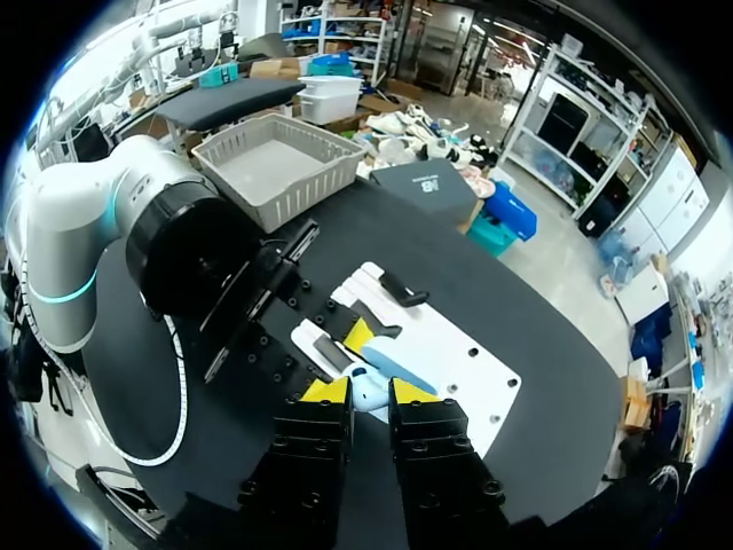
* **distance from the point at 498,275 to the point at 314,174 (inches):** 14.1
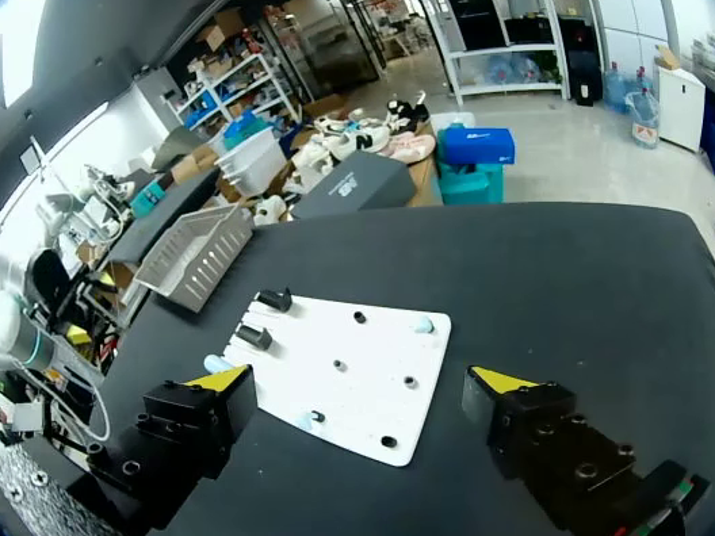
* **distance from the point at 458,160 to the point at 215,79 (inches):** 146.1
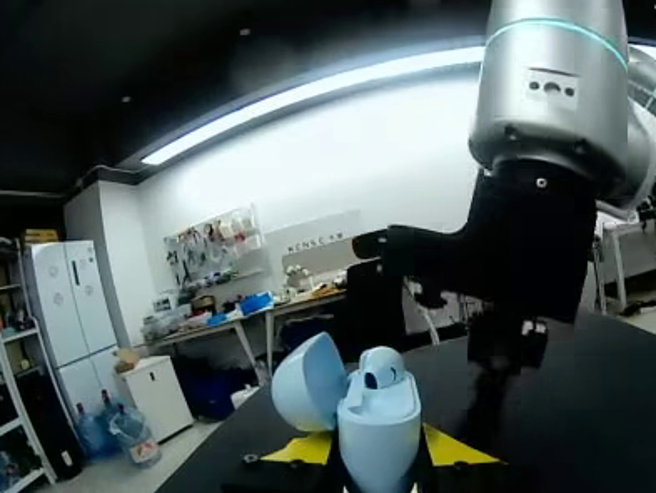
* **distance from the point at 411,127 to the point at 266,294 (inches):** 77.3
